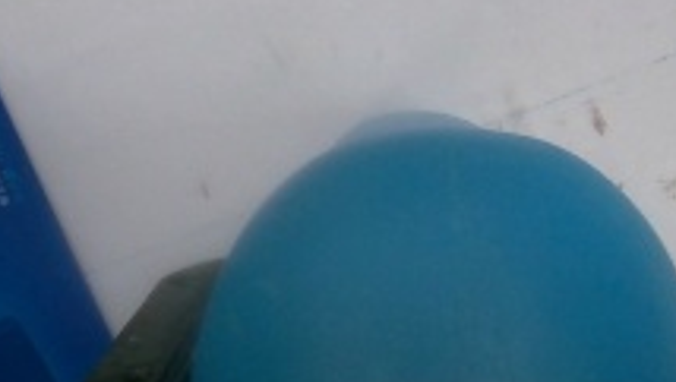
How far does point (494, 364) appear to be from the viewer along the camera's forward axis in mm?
61

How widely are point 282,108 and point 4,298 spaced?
0.097 m

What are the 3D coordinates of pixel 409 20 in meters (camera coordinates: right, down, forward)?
(0.022, -0.051, 0.214)

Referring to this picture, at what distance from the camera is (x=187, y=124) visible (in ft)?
0.726

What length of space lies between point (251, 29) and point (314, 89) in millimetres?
26

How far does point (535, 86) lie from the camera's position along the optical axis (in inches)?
8.42

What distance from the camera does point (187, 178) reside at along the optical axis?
223mm

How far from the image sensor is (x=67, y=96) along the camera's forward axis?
0.223 metres

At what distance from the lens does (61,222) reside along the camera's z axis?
0.745 feet

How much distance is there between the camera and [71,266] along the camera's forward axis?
22.3 centimetres

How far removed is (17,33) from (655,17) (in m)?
0.196

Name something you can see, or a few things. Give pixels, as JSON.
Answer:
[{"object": "blue bottle", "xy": [450, 326]}]

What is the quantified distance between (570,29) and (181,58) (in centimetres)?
11.9

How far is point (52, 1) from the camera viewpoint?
22.1 centimetres

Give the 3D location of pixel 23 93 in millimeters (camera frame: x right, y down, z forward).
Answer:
(-100, -31, 224)
